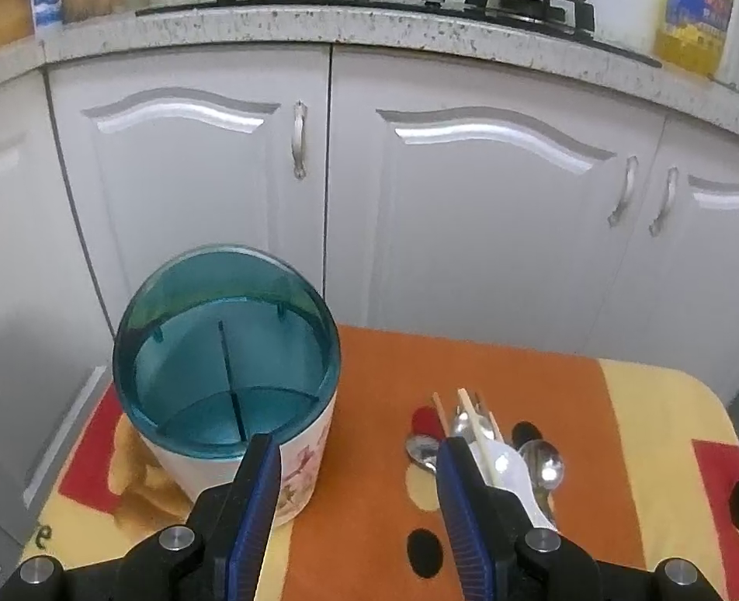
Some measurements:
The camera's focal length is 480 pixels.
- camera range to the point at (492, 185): 62 centimetres
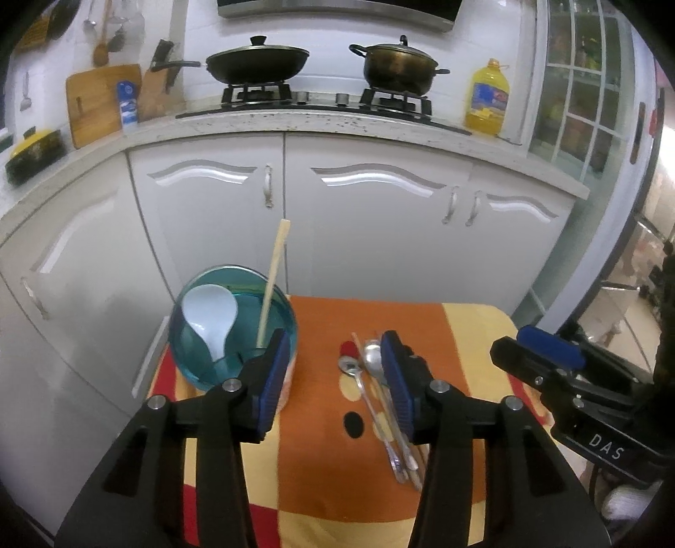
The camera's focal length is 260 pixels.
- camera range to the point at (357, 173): 56 centimetres
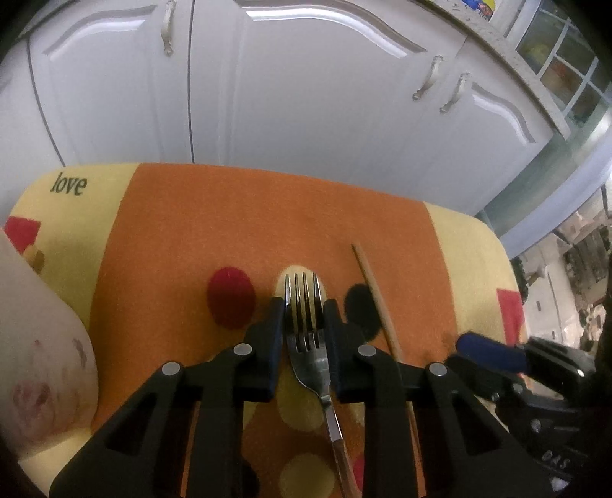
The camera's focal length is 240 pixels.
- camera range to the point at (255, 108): 37 centimetres
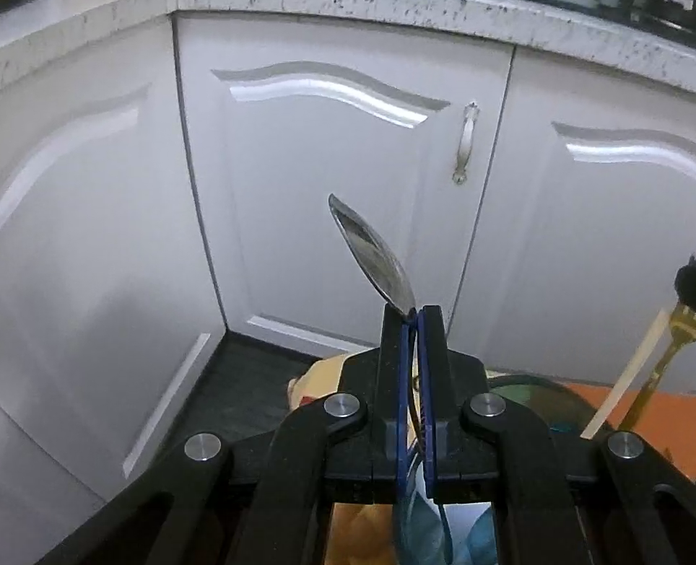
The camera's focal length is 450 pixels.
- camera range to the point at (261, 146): 60 centimetres
